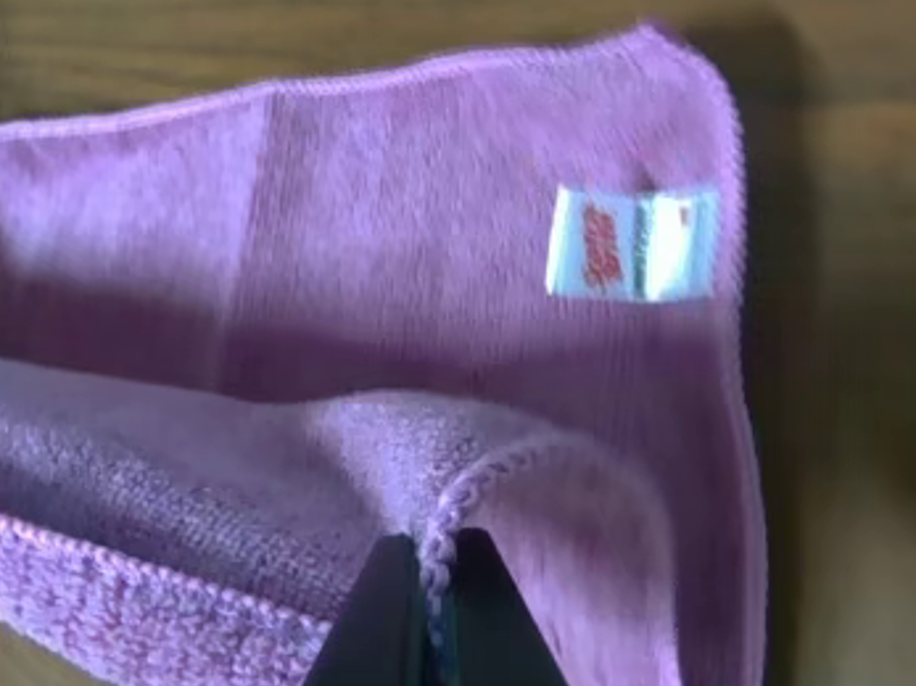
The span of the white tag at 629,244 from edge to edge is 23 millimeters.
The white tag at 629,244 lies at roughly 177 millimeters from the camera.
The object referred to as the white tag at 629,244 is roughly 35 millimeters long.
